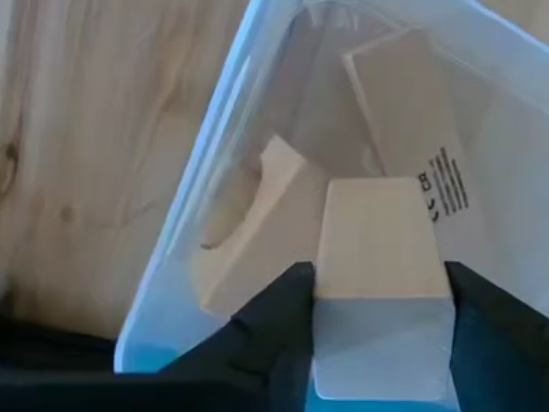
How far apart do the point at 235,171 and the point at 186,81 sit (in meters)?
0.038

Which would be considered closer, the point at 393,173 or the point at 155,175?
the point at 393,173

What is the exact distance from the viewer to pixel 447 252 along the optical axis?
17.3 cm

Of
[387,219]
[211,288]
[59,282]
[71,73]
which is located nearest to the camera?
[387,219]

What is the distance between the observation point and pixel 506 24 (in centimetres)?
16.7

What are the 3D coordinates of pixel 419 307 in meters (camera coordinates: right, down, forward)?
(0.029, 0.020, 0.087)

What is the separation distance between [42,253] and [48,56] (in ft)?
0.258

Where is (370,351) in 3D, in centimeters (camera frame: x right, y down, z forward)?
(2.0, 3.0, 9.3)

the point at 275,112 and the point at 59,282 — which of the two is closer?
the point at 275,112

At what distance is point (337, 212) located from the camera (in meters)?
0.117

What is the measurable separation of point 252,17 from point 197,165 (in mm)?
59

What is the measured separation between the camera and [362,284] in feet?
0.299

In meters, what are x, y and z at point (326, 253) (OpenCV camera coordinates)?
(0.012, 0.011, 0.102)

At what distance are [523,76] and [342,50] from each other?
3.02 inches

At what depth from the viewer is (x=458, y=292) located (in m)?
0.085

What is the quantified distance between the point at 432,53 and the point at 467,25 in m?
0.021

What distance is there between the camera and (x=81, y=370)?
0.668 feet

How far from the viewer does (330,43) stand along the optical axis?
16.8 cm

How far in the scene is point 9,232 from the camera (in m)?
0.195

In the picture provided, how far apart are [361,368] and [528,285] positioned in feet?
0.510

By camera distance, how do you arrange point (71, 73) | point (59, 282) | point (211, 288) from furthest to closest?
point (59, 282) → point (71, 73) → point (211, 288)

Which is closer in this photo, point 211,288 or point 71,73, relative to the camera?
point 211,288

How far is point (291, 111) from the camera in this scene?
0.178 meters
